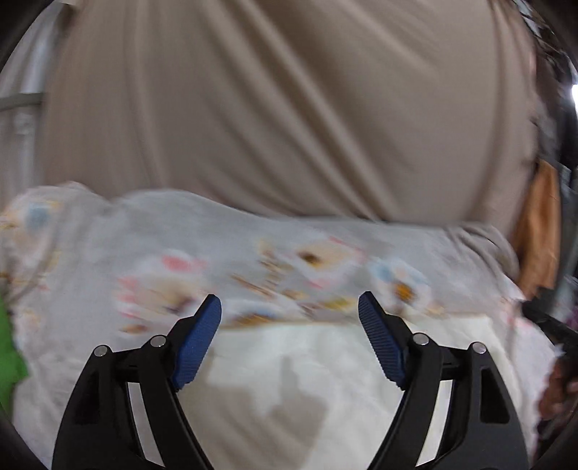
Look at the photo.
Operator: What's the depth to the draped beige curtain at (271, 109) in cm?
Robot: roughly 38.9 centimeters
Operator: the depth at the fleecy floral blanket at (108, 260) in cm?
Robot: roughly 34.9 centimeters
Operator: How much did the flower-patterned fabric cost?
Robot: I can't tell its price from what I see.
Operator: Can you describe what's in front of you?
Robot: I see a pale, flower-patterned fabric spread out with a plain cream cloth in front of it, a beige cloth hanging behind, and dark gripper fingers in the foreground.
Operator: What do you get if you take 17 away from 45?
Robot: You get 28.
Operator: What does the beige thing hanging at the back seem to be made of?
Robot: It seems to be made of fabric.
